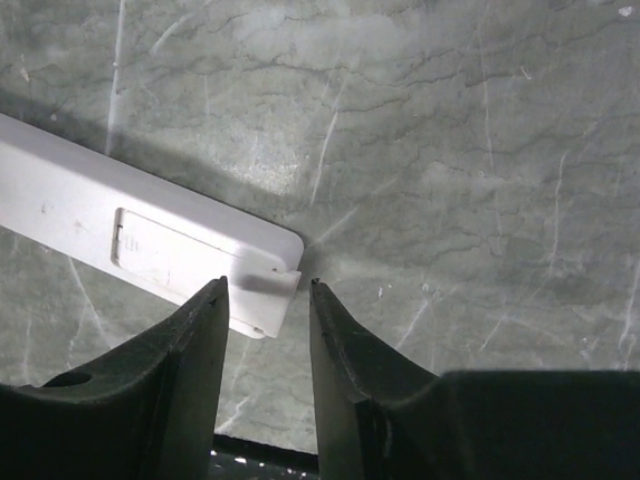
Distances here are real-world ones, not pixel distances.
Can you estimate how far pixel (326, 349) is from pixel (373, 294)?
about 8.1 cm
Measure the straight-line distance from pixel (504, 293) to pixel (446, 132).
about 5.6 cm
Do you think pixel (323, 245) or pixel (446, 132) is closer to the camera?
pixel (446, 132)
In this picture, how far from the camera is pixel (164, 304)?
about 19.7 cm
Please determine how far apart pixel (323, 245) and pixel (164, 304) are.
about 7.6 cm
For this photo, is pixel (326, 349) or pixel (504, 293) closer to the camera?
pixel (326, 349)
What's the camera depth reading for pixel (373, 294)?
about 17.1 cm
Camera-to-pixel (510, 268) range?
about 15.5 cm
